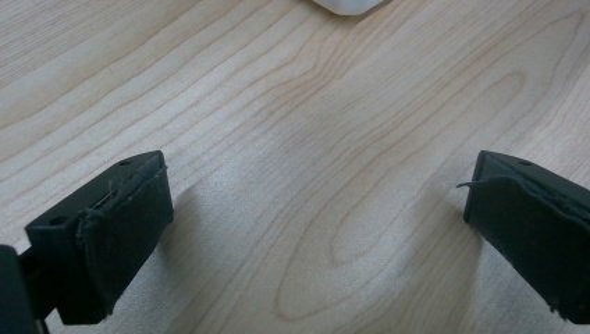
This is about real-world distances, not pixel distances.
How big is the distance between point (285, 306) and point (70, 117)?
0.108m

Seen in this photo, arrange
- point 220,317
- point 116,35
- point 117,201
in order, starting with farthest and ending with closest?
point 116,35 > point 220,317 > point 117,201

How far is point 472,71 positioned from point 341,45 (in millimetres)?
54

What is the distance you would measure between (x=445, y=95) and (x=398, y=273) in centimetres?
7.1

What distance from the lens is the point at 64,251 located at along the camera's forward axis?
0.177 feet

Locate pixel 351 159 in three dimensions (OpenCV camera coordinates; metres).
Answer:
(0.020, -0.003, 0.108)

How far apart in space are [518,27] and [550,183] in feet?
0.326

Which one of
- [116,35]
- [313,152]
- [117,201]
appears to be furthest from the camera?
[116,35]

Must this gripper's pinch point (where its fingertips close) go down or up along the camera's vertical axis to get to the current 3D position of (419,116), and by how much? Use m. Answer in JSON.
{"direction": "up", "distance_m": 0.021}

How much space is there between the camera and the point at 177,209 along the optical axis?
102 mm

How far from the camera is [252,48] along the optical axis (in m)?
0.128

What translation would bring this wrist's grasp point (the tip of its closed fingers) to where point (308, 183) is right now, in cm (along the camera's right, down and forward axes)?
(-0.5, 0.4, -0.7)

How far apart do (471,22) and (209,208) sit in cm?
13.4

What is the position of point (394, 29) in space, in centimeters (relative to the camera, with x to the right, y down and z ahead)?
(4.3, -6.0, 13.1)

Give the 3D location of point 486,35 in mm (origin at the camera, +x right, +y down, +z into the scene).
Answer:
(82, -57, 128)

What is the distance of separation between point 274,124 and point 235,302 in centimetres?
6.2

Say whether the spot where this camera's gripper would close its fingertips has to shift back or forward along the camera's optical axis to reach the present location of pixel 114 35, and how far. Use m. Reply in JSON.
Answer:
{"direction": "forward", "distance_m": 0.021}

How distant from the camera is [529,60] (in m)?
0.123

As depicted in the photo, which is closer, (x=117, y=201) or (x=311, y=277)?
(x=117, y=201)

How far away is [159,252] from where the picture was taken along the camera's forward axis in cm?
9.7

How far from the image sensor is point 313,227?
99 millimetres

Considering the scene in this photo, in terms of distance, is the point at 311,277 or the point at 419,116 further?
the point at 419,116

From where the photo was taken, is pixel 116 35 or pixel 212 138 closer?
pixel 212 138

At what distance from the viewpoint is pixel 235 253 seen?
9.6cm

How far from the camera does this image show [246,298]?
0.299 feet

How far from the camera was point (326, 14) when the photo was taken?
5.31 inches

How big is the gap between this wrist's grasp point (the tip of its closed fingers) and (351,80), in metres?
0.040
